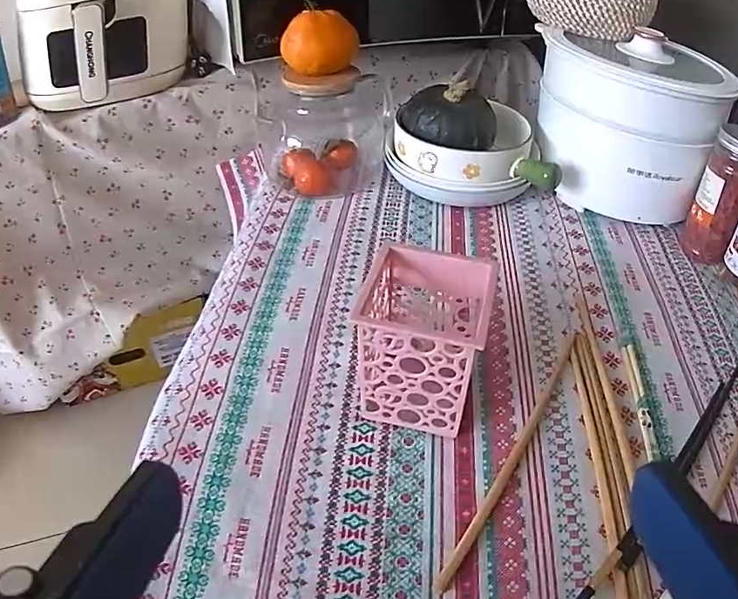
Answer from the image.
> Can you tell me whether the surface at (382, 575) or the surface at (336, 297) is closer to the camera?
The surface at (382, 575).
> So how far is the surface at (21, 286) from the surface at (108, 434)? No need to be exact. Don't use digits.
Ten inches.
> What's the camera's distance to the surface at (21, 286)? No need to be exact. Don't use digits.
Twenty-four inches.
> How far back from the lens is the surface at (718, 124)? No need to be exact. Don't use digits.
Seventeen inches.
